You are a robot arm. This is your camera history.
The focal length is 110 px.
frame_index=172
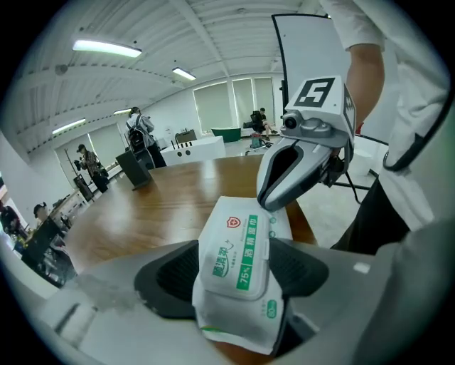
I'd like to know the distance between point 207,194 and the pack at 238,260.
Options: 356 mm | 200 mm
200 mm
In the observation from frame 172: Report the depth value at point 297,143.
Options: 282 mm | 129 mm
129 mm
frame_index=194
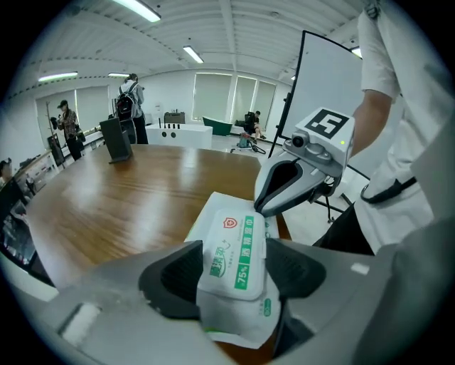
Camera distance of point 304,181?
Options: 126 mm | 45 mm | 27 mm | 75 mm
126 mm
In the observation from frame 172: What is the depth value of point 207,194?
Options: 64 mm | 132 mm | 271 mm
271 mm
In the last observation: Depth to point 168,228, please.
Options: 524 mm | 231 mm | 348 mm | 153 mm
153 mm
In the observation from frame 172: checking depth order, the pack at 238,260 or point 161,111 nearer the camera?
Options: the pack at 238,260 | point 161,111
the pack at 238,260
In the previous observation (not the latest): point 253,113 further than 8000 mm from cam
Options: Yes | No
No
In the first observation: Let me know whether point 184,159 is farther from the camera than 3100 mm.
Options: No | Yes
No
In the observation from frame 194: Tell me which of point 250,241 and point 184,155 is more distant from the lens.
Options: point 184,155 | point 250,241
point 184,155
